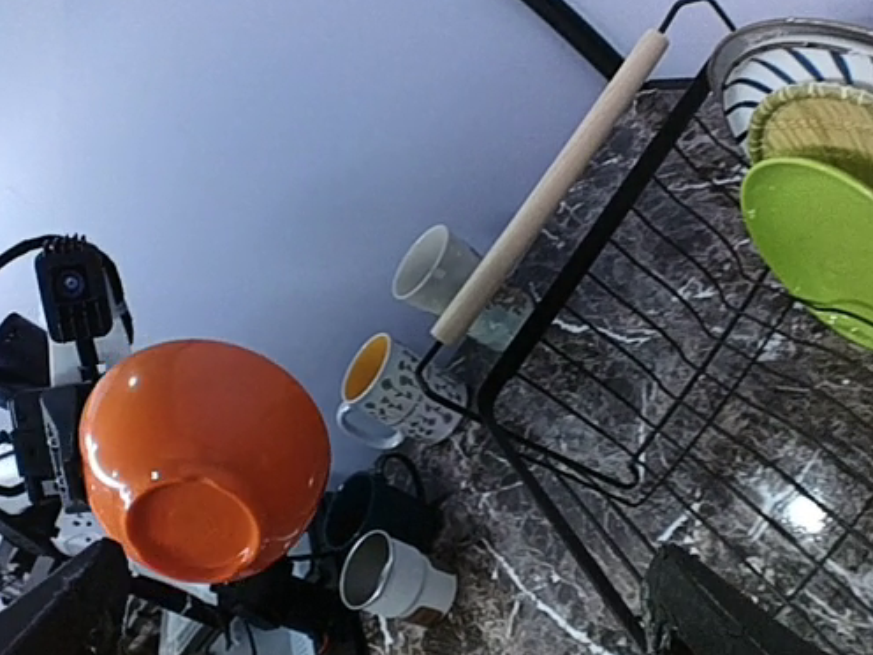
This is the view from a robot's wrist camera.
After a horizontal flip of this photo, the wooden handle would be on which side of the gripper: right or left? Left
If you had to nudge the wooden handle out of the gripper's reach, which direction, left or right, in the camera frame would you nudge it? Right
